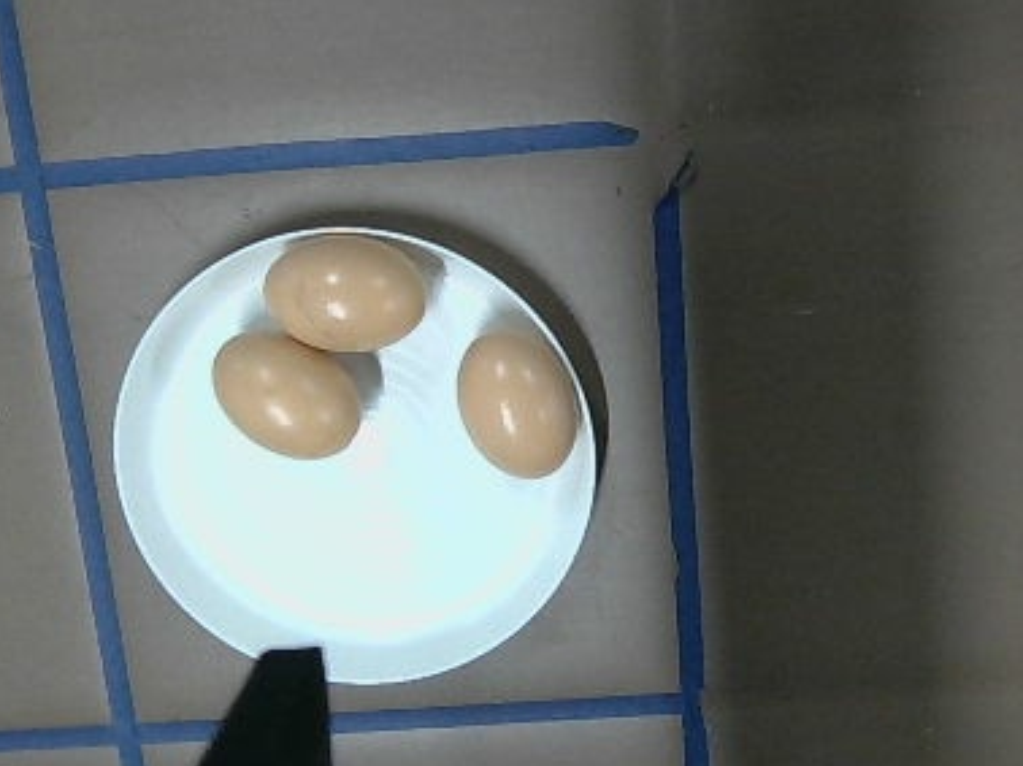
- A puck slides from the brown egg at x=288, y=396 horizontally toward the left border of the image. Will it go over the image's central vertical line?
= no
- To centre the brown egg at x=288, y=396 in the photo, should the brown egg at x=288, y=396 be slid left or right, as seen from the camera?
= right
